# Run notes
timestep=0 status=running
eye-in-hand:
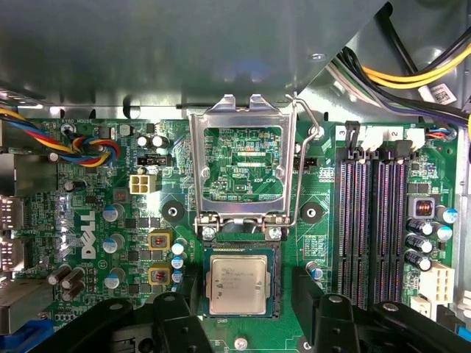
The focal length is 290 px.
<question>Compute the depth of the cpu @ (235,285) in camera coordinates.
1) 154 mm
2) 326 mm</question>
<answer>1) 154 mm</answer>
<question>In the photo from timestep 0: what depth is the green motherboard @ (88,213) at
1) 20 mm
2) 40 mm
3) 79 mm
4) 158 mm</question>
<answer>4) 158 mm</answer>
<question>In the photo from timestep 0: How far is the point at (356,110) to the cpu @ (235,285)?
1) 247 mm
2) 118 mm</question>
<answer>2) 118 mm</answer>
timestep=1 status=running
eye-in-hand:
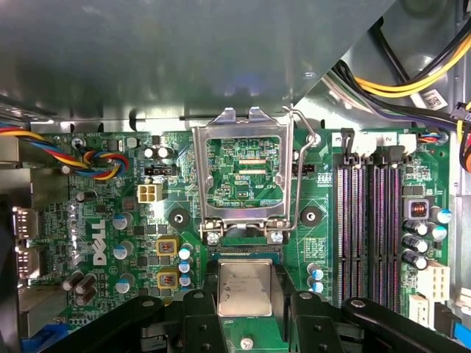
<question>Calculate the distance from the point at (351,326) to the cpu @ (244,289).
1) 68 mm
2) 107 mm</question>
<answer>1) 68 mm</answer>
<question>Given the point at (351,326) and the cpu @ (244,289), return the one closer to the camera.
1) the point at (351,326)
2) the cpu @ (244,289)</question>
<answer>1) the point at (351,326)</answer>
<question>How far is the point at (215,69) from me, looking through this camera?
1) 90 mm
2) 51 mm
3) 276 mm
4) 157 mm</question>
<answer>1) 90 mm</answer>
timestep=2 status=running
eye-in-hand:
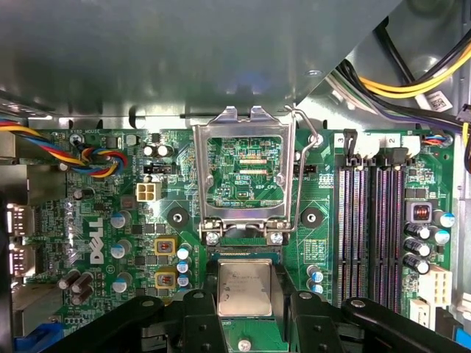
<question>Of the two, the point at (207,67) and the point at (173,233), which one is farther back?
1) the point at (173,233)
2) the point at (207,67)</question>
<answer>1) the point at (173,233)</answer>
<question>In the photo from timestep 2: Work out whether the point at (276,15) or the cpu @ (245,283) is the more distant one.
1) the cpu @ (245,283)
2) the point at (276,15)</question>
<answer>1) the cpu @ (245,283)</answer>
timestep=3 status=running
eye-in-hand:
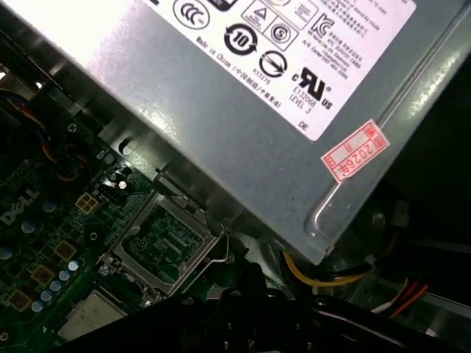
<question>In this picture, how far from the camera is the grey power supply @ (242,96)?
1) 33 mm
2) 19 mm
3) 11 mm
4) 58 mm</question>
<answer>4) 58 mm</answer>
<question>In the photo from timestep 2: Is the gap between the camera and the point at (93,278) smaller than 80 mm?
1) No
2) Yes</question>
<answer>1) No</answer>
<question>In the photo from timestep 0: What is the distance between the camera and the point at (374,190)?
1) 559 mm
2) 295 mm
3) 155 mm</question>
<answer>3) 155 mm</answer>
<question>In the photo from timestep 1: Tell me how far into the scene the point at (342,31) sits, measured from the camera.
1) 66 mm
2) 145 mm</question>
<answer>1) 66 mm</answer>
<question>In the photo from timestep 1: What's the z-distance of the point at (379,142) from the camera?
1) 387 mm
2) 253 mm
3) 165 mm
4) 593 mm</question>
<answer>3) 165 mm</answer>
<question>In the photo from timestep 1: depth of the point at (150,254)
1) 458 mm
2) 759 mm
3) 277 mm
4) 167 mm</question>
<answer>4) 167 mm</answer>
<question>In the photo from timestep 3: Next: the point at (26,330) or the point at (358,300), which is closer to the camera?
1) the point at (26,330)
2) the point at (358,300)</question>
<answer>1) the point at (26,330)</answer>
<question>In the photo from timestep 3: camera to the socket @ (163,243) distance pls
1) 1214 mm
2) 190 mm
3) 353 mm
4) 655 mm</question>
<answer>2) 190 mm</answer>
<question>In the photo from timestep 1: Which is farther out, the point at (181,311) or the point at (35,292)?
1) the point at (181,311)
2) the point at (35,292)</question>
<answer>2) the point at (35,292)</answer>
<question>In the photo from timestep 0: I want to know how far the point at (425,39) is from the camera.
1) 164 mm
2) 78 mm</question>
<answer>1) 164 mm</answer>
